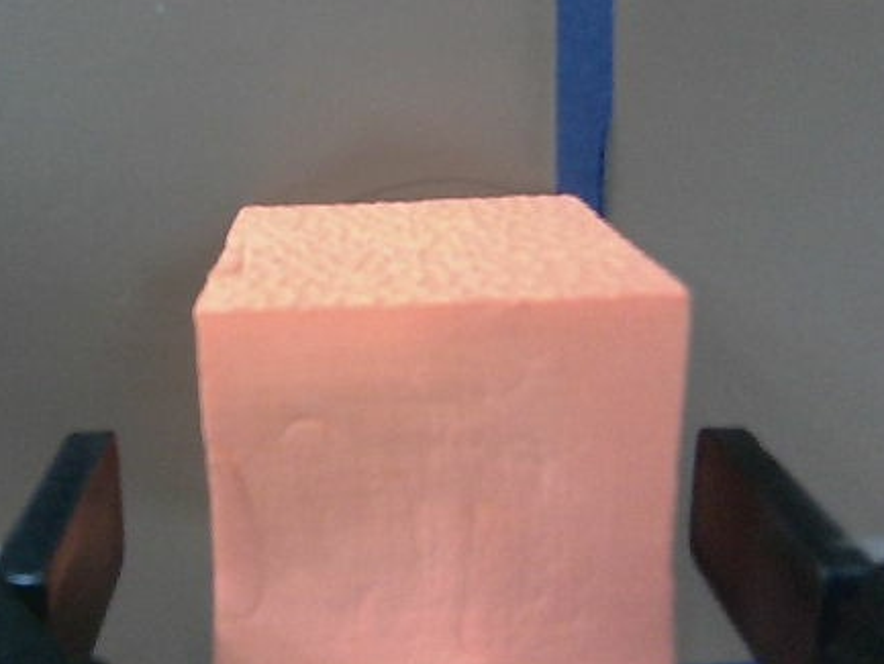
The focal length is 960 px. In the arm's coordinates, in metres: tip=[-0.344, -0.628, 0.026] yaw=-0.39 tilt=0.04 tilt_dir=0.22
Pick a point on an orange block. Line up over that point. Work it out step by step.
Orange block: pixel (442, 454)
Going straight down, the gripper lands at: (404, 457)
Gap right in the picture ≈ 0.002 m
Gap up in the picture ≈ 0.018 m
Picture right, in the arm's axes = (cos(yaw), sin(yaw)) = (cos(-0.39), sin(-0.39)) = (0.925, -0.380)
Picture up, in the arm's axes = (-sin(yaw), cos(yaw)) = (0.380, 0.925)
Move = gap right × picture right + gap up × picture up = 0.002 × (0.925, -0.380) + 0.018 × (0.380, 0.925) = (0.009, 0.016) m
Goal = tip + move = (-0.344, -0.628) + (0.009, 0.016) = (-0.335, -0.612) m
Length of the move = √(0.009² + 0.016²) = 0.018 m
Already lined up (within 0.02 m)? 0.018 < 0.02, so yes
